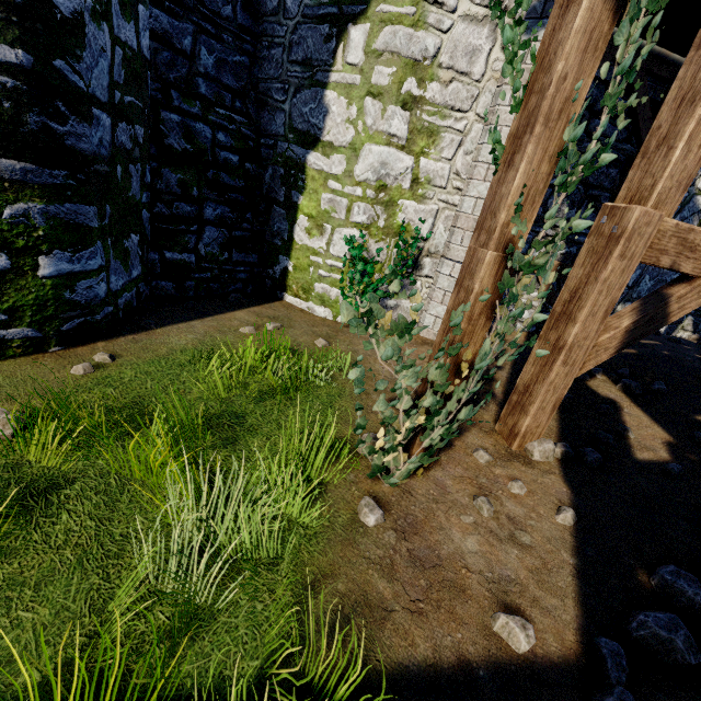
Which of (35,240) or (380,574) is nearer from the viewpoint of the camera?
(380,574)

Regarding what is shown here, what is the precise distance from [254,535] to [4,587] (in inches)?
49.0

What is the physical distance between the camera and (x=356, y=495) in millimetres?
2881

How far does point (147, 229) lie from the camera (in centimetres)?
521

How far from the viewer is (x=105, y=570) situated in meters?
1.98

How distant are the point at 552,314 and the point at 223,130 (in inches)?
233

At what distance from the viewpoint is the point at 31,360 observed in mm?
3482

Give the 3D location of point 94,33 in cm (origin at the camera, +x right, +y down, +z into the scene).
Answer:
(-238, -295, 326)

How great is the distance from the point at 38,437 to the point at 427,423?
298 cm

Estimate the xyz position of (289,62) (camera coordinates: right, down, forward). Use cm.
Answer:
(-100, -474, 577)

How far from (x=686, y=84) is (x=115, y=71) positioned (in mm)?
5300

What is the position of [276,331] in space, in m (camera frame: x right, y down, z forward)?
(-1.16, -0.30, 5.52)

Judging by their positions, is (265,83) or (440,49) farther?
(265,83)

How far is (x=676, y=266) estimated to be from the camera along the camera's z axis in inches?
126

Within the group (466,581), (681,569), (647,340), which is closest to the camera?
(466,581)

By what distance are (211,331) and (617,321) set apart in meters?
4.87

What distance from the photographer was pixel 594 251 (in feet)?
10.5

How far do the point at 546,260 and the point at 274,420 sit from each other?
2.72 metres

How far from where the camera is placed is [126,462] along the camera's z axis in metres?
2.66

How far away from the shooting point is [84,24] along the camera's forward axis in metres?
3.10

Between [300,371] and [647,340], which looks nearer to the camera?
[300,371]

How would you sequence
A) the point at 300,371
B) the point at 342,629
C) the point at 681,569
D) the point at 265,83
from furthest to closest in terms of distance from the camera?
the point at 265,83 > the point at 300,371 > the point at 681,569 > the point at 342,629

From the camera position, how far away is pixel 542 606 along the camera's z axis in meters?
2.35
